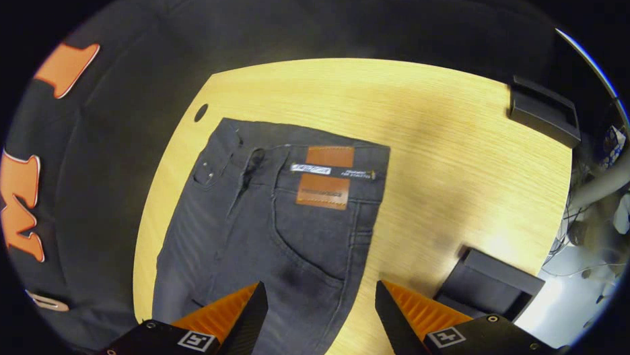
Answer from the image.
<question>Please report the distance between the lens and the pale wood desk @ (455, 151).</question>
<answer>Looks like 14.6 cm.</answer>
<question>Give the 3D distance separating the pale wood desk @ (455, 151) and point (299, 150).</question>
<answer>approx 15.1 cm</answer>
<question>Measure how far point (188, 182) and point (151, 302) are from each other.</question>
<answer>Looks like 43.7 cm.</answer>
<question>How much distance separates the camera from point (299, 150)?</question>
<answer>It's about 22.3 cm away.</answer>
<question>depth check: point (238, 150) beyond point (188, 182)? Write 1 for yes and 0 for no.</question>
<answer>0</answer>
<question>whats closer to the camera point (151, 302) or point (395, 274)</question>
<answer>Point (395, 274).</answer>
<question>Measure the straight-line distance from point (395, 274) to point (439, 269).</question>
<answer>It's about 3.5 cm.</answer>
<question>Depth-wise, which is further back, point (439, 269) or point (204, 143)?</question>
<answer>Point (204, 143) is further.</answer>
